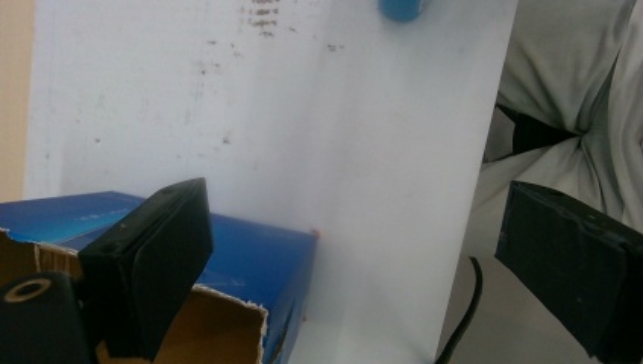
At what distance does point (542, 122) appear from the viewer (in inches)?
19.92

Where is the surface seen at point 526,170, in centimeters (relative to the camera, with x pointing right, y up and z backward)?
(28.6, 1.6, -45.7)

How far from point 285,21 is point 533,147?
0.434 m

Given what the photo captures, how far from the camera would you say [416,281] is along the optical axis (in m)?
0.336

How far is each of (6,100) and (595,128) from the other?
0.740 m

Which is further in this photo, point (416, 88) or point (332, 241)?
point (332, 241)

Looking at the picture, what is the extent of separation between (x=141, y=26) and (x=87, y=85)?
3.64 inches

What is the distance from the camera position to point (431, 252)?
33.1 cm

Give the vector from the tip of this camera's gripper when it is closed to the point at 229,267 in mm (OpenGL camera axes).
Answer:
(-73, -52, -114)

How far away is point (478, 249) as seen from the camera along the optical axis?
0.474 m

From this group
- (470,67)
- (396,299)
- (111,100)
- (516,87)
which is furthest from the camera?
(516,87)

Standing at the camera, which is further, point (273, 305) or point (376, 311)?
point (376, 311)

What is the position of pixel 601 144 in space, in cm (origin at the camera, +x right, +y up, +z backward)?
(36.3, 4.9, -42.4)

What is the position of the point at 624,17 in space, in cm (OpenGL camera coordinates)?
(35.8, 19.6, -39.0)

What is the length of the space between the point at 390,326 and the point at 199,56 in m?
0.347

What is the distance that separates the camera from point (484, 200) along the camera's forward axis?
17.78 inches

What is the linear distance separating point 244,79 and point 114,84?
0.151m

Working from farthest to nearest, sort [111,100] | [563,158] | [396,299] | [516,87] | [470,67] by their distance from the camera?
[516,87] → [563,158] → [111,100] → [396,299] → [470,67]

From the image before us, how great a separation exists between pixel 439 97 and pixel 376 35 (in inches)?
3.35

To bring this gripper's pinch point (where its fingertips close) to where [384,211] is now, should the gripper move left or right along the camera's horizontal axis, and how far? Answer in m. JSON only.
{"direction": "right", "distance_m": 0.053}

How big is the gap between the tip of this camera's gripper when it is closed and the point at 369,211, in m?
0.226

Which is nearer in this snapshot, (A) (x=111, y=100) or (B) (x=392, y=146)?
(B) (x=392, y=146)

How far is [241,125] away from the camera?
34.4cm

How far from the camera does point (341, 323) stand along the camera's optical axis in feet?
1.150

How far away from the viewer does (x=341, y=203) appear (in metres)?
0.338

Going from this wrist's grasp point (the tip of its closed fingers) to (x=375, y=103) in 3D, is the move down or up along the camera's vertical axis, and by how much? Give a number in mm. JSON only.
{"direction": "up", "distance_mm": 85}

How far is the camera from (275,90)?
1.103ft
